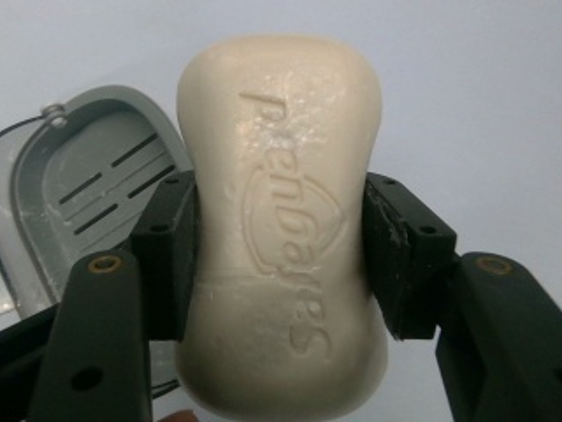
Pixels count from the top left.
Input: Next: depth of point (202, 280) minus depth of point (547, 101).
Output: approximately -136 mm
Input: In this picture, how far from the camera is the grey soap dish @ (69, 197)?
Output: approximately 167 mm
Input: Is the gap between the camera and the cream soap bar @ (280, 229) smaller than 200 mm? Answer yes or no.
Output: yes
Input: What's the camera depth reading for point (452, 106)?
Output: approximately 222 mm
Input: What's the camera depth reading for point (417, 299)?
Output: approximately 81 mm
